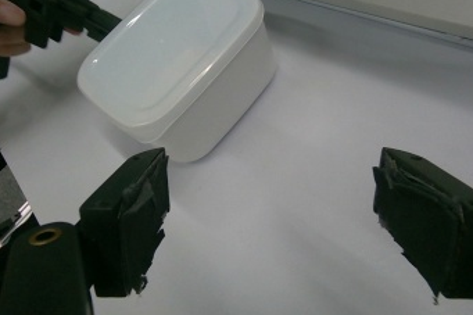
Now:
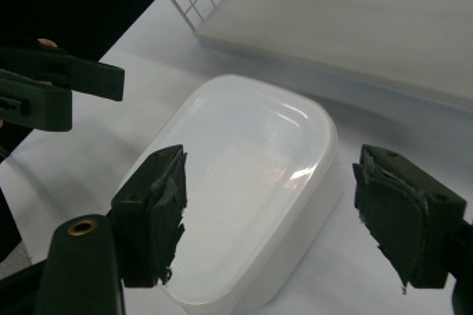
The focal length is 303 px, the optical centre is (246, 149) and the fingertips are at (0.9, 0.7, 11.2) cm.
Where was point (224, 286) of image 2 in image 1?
[161, 111]
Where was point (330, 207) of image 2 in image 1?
[263, 85]
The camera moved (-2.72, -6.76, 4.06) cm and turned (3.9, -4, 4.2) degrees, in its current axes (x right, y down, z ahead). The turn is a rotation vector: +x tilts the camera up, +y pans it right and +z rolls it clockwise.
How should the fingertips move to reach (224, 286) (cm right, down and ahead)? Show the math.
In image 1: (161, 111)
Lens distortion: small
With the camera's turn undone = (161, 111) rotated by (-3.9, 4, -4.2) degrees = (182, 138)
Shift in y = 138 − 286 = -148 px
Pixels from centre = 138 − 149 = -11 px
Depth = (focal length × move down − pixels from centre × move ahead) ÷ shift = (303 × (-6.76) − (-11) × 4.06) ÷ (-148) = (-2048.28 − (-44.66)) ÷ (-148) = -2003.62 ÷ (-148) = 13.5 cm
Right of the camera = (x − centre x) × depth ÷ focal length = (224 − 246) × 13.5 ÷ 303 = -1.0 cm
Down from the camera = (y − centre y) × depth ÷ focal length = (286 − 149) × 13.5 ÷ 303 = 6.1 cm
From the fingertips = (right, down, depth) − fingertips = (-1.0, 6.1, 13.5) − (0.9, 0.7, 11.2) = (-1.9, 5.4, 2.3) cm
Would closing now pinch that exact spot? no
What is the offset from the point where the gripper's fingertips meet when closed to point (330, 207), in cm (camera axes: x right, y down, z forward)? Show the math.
In image 1: (263, 85)
Lens distortion: small
With the camera's turn undone = (263, 85) rotated by (-3.9, 4, -4.2) degrees = (280, 104)
Shift in y = 104 − 207 = -103 px
Pixels from centre = 104 − 149 = -45 px
Depth = (focal length × move down − pixels from centre × move ahead) ÷ shift = (303 × (-6.76) − (-45) × 4.06) ÷ (-103) = (-2048.28 − (-182.7)) ÷ (-103) = -1865.58 ÷ (-103) = 18.1 cm
Right of the camera = (x − centre x) × depth ÷ focal length = (330 − 246) × 18.1 ÷ 303 = 5.0 cm
Down from the camera = (y − centre y) × depth ÷ focal length = (207 − 149) × 18.1 ÷ 303 = 3.5 cm
From the fingertips = (right, down, depth) − fingertips = (5.0, 3.5, 18.1) − (0.9, 0.7, 11.2) = (4.1, 2.8, 6.9) cm
Would closing now pinch that exact spot? no
